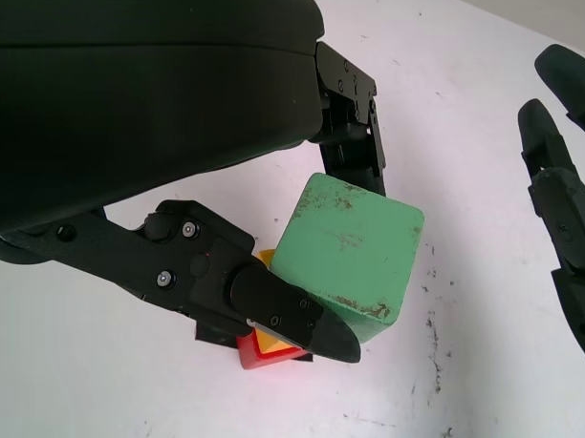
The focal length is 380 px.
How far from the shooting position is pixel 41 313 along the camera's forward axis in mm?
232

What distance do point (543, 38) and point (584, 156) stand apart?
0.568 feet

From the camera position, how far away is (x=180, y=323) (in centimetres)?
25.6

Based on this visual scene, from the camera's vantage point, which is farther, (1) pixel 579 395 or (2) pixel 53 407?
(1) pixel 579 395

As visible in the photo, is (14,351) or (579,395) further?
(579,395)

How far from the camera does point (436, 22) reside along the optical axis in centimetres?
44.1

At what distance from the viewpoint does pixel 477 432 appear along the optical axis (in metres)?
0.288

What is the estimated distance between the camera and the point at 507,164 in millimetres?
399

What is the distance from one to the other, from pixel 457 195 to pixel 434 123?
0.080 meters

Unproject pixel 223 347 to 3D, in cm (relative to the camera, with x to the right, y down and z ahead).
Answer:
(-4.8, 8.9, 25.8)

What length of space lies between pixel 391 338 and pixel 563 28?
1.536 ft

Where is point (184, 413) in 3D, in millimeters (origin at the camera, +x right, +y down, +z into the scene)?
(-69, 123, 236)

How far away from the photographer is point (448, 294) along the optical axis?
32.5cm

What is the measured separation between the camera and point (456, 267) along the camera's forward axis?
1.107 feet

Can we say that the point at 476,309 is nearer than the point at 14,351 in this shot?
No

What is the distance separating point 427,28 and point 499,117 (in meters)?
0.133

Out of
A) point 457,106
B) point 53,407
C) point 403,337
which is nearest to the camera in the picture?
point 53,407

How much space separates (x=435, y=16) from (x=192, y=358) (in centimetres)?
45.4

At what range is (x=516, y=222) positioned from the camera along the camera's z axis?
37.5 cm

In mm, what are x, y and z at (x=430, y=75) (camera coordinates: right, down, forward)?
(152, -157, 409)

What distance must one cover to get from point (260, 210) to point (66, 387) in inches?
6.85

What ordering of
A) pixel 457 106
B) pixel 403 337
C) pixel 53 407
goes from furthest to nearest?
1. pixel 457 106
2. pixel 403 337
3. pixel 53 407

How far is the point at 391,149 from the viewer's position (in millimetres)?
360
